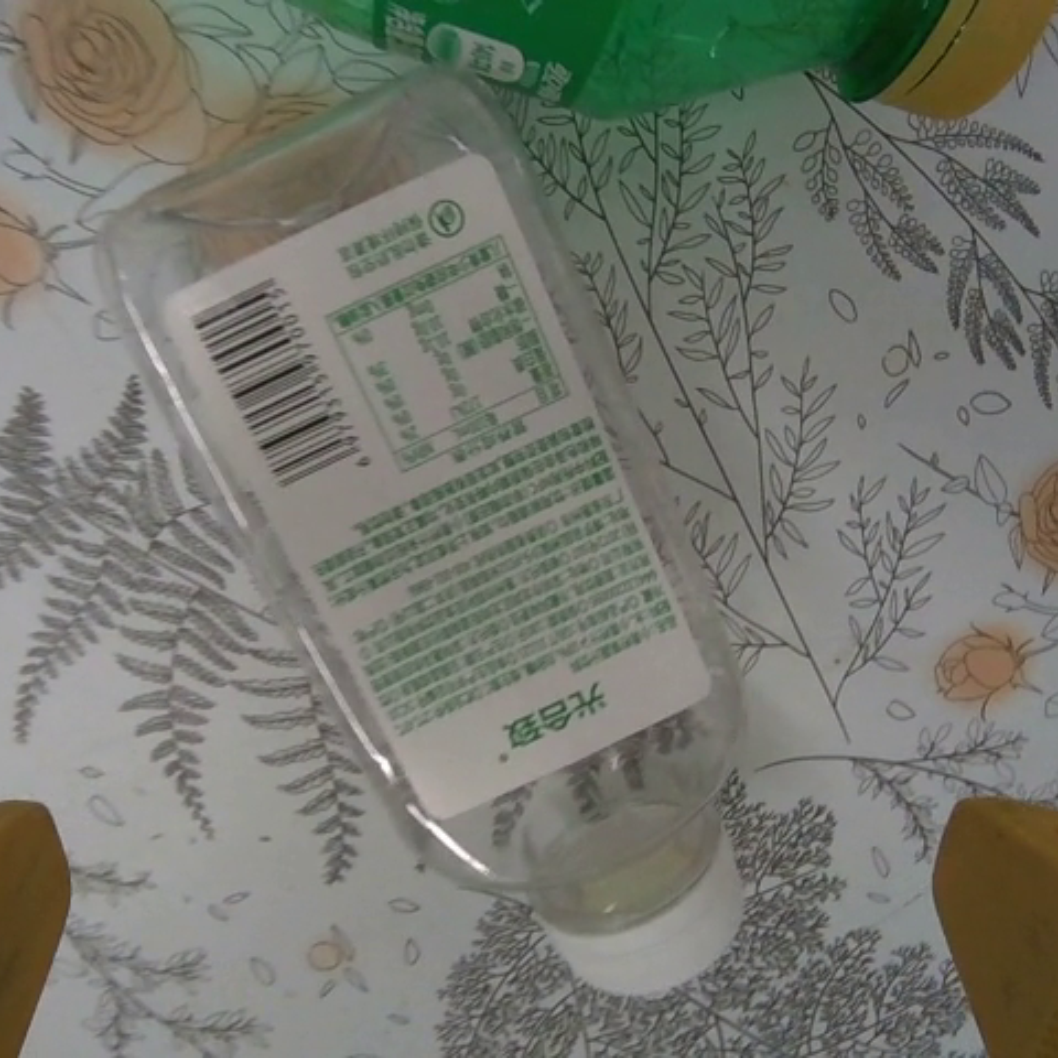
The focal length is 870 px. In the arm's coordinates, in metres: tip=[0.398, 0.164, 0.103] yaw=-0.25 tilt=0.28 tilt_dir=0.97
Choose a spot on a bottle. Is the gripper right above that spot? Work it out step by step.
Bottle: pixel (450, 576)
Where the gripper would land: (471, 682)
Offset right in the picture ≈ -0.003 m
Offset up in the picture ≈ 0.018 m
Picture right, in the arm's axes = (cos(yaw), sin(yaw)) = (cos(-0.25), sin(-0.25)) = (0.969, -0.247)
Picture up, in the arm's axes = (-sin(yaw), cos(yaw)) = (0.247, 0.969)
Move = offset right * picture right + offset up * picture up = -0.003 * (0.969, -0.247) + 0.018 * (0.247, 0.969) = (0.002, 0.018) m
Goal = tip + move = (0.398, 0.164) + (0.002, 0.018) = (0.400, 0.182) m
Length of the move = sqrt(0.002^2 + 0.018^2) = 0.018 m
Lined up (within 0.02 m)? 0.018 < 0.02, so yes
